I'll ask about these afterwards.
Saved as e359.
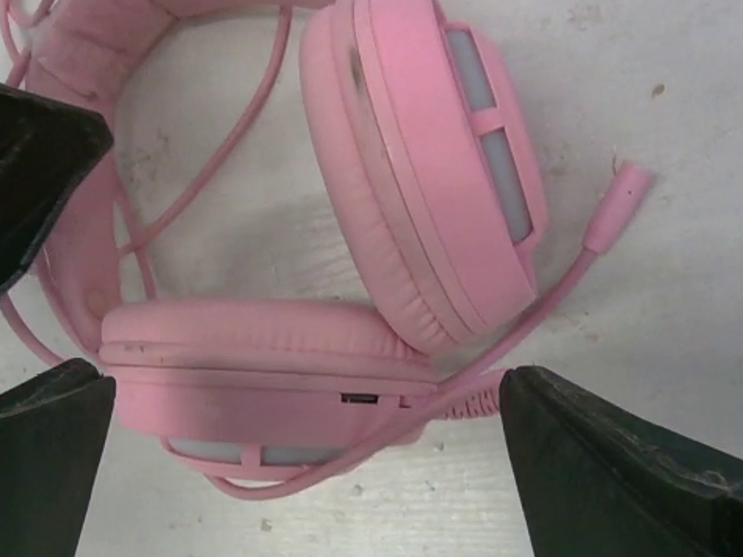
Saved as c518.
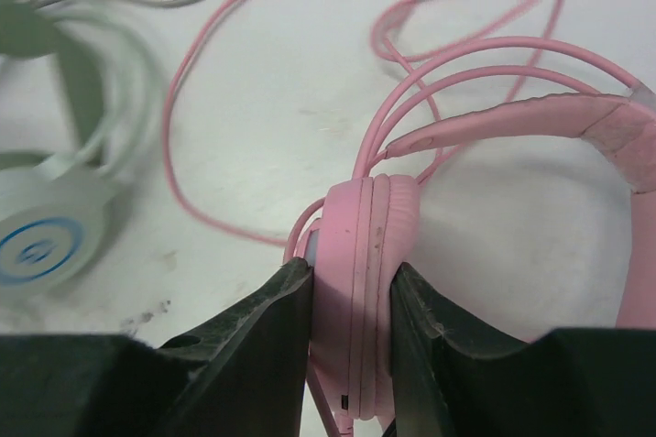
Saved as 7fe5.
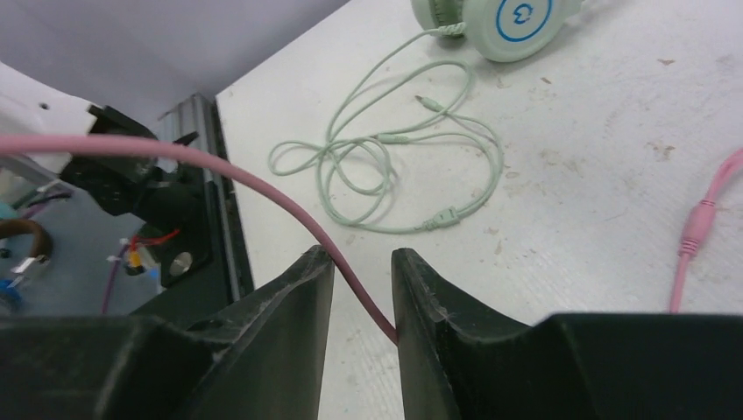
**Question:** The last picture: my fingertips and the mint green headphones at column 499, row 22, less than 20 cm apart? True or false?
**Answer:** false

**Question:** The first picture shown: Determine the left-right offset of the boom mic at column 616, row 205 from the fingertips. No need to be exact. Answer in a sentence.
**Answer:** Relative to the jaws, the side-to-side position of the boom mic at column 616, row 205 is 11 cm to the right.

